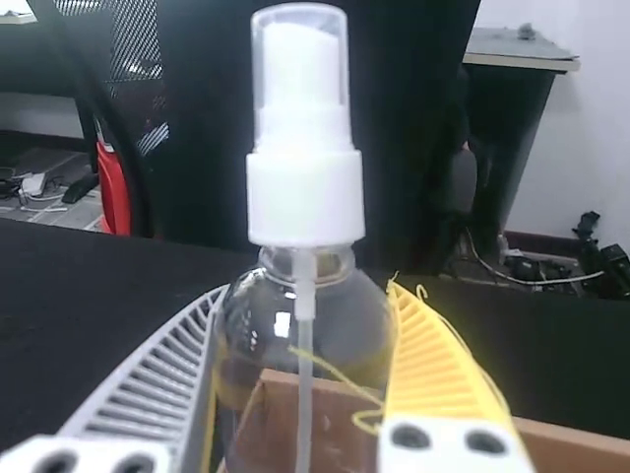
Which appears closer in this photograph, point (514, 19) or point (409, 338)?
point (409, 338)

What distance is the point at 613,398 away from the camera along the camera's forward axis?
9.06 inches

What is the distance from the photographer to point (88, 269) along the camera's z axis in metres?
0.314

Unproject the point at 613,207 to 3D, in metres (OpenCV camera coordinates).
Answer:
(0.968, -0.071, 1.398)

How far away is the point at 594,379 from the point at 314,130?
9.35 inches

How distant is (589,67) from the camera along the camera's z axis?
1298 millimetres

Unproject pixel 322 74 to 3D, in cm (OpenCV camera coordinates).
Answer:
(0.4, -3.2, 9.1)

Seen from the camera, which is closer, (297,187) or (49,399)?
(297,187)

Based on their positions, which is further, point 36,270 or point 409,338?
point 36,270

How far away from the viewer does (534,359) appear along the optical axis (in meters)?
0.253

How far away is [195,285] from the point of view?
304mm

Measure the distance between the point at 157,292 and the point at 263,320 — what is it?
21.5 centimetres

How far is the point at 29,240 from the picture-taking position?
34.4cm

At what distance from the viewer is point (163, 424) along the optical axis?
0.265 feet

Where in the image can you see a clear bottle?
(300,345)

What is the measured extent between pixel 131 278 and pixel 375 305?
244 mm

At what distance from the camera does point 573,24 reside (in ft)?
4.201

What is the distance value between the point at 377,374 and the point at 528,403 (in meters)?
0.170
